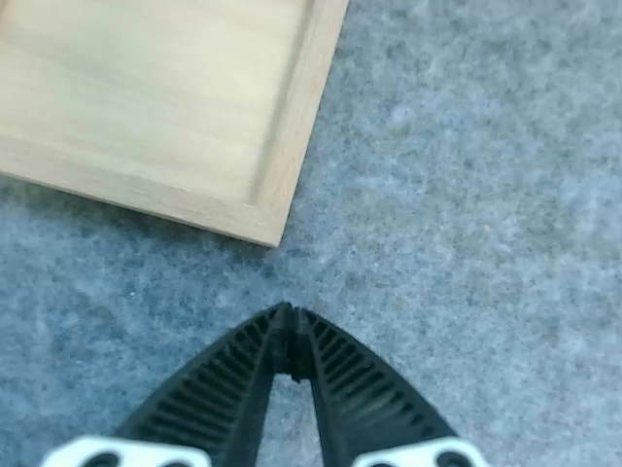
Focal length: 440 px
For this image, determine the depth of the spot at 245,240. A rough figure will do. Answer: roughly 5 inches
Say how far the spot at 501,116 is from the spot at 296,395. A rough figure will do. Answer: roughly 4 inches
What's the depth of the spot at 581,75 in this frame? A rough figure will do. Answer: roughly 6 inches
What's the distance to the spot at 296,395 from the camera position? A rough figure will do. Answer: roughly 5 inches
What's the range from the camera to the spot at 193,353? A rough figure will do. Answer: roughly 5 inches
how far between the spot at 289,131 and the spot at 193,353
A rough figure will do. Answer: roughly 3 inches
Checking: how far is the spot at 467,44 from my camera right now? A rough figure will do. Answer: roughly 6 inches
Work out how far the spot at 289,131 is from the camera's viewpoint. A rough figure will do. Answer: roughly 6 inches
